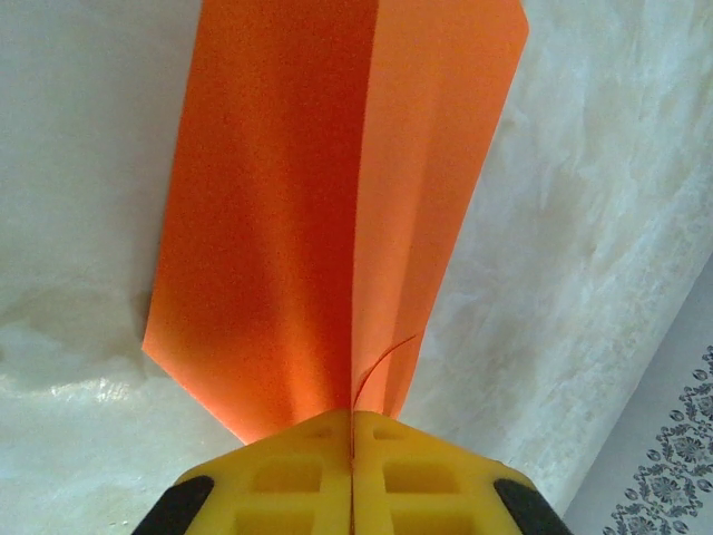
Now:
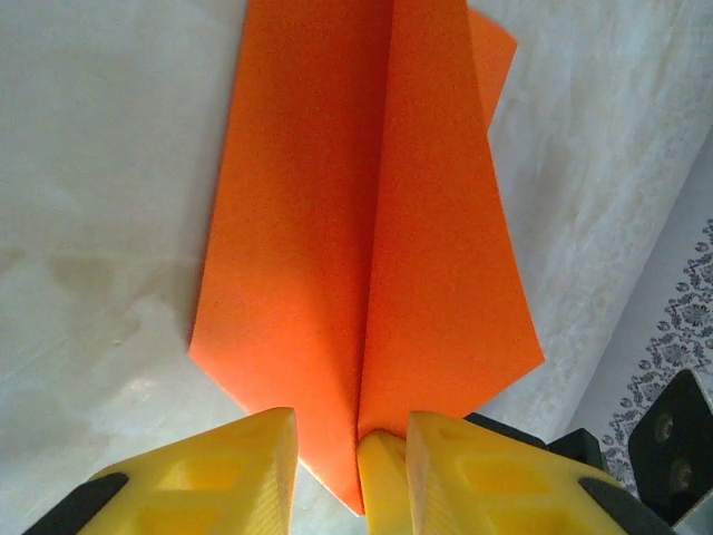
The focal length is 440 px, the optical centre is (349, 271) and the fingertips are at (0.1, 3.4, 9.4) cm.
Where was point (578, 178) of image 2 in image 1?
[595, 211]
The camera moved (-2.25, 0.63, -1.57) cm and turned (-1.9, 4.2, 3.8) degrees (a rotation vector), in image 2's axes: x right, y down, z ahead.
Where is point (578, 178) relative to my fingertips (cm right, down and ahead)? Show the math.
Match in image 1: (595, 211)
Lens distortion: small
Without the rotation = (595, 211) rotated by (1.9, -4.2, -3.8) degrees = (551, 184)
Shift in x = 551 - 578 = -27 px
Pixels from centre = 551 - 349 = 202 px
Depth = (focal length * move right - pixels from centre * move ahead) / shift = (440 * (-2.25) - 202 * (-1.57)) / (-27) = (-990 - (-317.14)) / (-27) = -672.86 / (-27) = 24.9 cm
Right of the camera = (x - centre x) * depth / focal length = (578 - 349) * 24.9 / 440 = 13.0 cm
Down from the camera = (y - centre y) * depth / focal length = (178 - 271) * 24.9 / 440 = -5.3 cm
Offset = (right, down, depth) - fingertips = (13.0, -5.3, 24.9) - (0.1, 3.4, 9.4) = (12.9, -8.7, 15.5) cm
Between the fingers? no
